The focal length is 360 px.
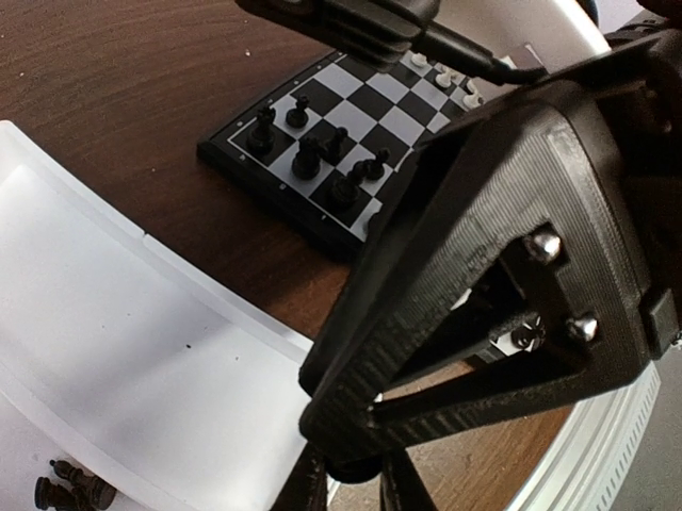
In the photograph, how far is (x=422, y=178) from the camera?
98mm

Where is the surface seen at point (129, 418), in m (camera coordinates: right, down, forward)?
(-0.112, 0.077, 0.147)

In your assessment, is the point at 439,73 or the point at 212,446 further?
the point at 439,73

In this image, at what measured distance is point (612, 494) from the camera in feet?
0.779

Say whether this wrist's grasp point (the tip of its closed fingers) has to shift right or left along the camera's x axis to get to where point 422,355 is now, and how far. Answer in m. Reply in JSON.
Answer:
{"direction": "right", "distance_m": 0.021}

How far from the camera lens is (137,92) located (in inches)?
8.38

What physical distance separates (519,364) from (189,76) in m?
0.285

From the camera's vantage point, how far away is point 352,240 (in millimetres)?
214

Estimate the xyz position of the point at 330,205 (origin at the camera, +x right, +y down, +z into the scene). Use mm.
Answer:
(-12, -37, 217)

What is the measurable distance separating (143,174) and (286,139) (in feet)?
0.314

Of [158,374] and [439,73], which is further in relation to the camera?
[439,73]

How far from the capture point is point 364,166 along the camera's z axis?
21.8cm

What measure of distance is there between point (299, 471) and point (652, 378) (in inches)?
18.44

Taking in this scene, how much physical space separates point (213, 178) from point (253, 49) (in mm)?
143

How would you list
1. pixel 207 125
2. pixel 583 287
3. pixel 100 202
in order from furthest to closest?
pixel 207 125 → pixel 100 202 → pixel 583 287

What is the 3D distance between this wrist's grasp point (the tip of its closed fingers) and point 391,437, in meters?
0.028

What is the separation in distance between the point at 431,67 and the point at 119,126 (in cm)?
28.6

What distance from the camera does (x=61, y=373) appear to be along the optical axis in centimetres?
13.9

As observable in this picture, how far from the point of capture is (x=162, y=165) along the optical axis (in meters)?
0.203

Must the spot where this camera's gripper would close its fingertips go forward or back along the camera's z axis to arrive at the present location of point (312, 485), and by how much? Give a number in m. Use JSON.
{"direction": "back", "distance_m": 0.026}

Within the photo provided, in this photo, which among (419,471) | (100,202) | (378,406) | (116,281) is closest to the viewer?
(378,406)

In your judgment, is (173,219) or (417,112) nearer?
(173,219)

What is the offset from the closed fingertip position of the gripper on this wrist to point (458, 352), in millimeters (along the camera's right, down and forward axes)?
(32, -26, 12)

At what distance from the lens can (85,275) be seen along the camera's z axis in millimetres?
161

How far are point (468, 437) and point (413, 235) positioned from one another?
20.1 cm

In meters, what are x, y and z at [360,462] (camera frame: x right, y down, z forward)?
(0.003, 0.049, 0.080)

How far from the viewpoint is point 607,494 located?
23.6 cm
